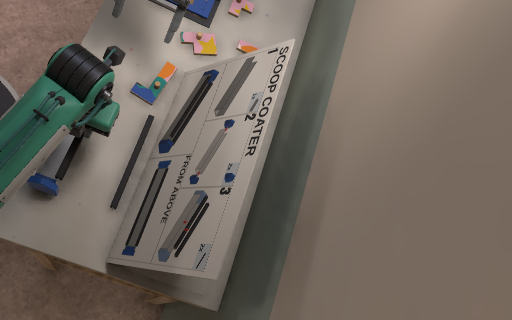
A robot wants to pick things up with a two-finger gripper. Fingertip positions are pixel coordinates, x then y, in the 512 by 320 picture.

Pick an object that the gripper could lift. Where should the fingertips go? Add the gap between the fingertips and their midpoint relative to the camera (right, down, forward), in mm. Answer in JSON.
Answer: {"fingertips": [[145, 76], [169, 94]], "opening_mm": 60, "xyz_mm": [-203, -154, 987]}

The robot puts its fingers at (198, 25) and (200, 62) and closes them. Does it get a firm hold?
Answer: Yes

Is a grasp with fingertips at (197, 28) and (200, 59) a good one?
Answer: Yes

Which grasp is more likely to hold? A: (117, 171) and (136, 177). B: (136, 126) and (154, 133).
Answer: A

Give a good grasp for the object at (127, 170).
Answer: [[123, 157], [141, 164]]

